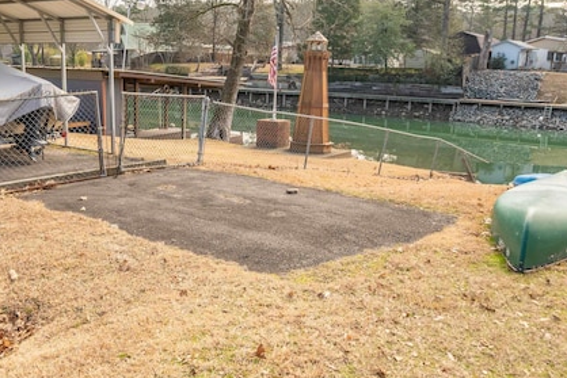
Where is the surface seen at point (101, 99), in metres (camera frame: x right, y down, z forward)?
(-6.57, -3.22, 18.08)

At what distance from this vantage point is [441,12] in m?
45.4

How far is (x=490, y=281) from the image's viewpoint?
14.9 ft

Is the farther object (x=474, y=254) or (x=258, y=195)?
(x=258, y=195)

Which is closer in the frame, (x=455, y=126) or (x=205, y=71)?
(x=455, y=126)

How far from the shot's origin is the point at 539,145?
1157 inches

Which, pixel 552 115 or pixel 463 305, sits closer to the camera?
pixel 463 305

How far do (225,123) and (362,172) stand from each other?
28.3 ft

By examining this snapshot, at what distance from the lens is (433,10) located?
45315mm

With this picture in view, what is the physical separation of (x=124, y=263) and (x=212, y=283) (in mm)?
901

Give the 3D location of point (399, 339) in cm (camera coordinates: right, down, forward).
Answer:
(74, 98, 349)

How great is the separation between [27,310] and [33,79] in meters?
6.76

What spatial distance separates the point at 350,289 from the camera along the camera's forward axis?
428cm

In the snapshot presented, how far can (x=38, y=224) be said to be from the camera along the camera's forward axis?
549cm

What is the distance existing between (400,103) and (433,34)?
25.4ft

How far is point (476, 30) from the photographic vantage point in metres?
73.8

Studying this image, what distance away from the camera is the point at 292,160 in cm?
1516

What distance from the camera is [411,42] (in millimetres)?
44754

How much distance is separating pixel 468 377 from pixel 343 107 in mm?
42594

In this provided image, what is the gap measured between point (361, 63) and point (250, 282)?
178 feet

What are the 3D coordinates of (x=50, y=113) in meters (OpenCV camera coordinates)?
(-4.38, -1.43, 9.38)

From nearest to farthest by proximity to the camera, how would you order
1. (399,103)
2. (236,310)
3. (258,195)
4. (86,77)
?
(236,310)
(258,195)
(86,77)
(399,103)

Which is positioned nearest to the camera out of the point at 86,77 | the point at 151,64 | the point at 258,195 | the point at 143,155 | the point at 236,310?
the point at 236,310
